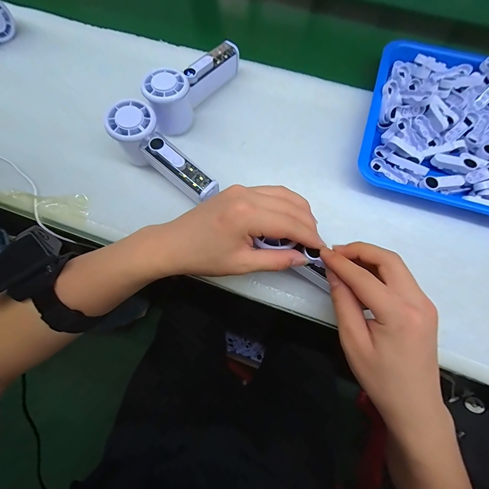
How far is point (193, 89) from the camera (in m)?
0.315
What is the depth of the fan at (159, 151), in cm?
30.0
